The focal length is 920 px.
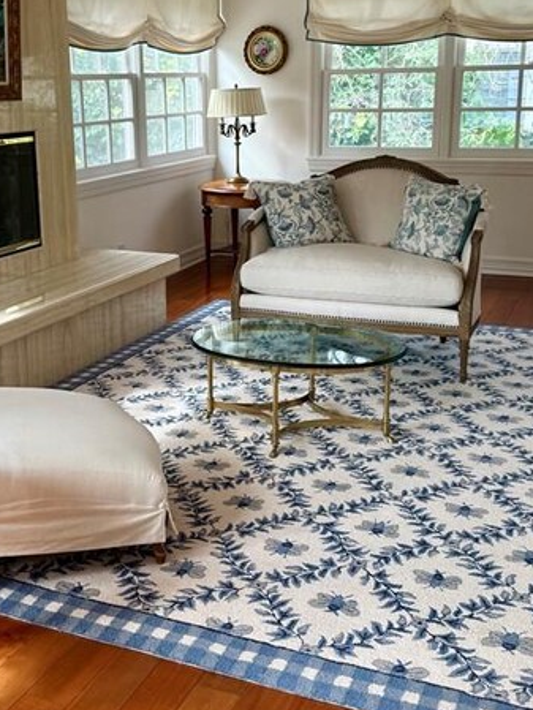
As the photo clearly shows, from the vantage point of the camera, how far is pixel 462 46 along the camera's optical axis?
6.50m

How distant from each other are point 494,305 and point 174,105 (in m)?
2.74

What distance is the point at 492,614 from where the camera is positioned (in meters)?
2.66

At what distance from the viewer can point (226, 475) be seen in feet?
11.3

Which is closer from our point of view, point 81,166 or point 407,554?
point 407,554

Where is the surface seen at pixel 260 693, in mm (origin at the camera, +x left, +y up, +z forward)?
(19, -819, 2330)

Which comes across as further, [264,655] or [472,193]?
[472,193]

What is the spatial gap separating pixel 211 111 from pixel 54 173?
177cm

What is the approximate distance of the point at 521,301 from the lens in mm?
5985

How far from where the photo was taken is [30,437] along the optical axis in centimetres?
277

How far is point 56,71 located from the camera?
4807mm

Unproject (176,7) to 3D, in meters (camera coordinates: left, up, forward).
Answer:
(0.63, 2.45, 6.31)

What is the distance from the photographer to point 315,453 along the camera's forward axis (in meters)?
3.66

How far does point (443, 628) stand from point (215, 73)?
5.50m

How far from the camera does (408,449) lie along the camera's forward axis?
371 centimetres

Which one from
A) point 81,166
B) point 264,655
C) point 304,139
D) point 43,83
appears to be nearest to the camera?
point 264,655

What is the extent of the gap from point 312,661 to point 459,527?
88cm

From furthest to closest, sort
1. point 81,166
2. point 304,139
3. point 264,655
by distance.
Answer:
1. point 304,139
2. point 81,166
3. point 264,655

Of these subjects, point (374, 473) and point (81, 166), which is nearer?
point (374, 473)

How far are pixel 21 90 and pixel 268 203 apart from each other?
1464 mm

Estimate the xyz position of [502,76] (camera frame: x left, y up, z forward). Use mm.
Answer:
(-1658, 1964, 6472)

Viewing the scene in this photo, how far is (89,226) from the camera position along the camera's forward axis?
580 centimetres

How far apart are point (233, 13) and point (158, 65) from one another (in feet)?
3.18
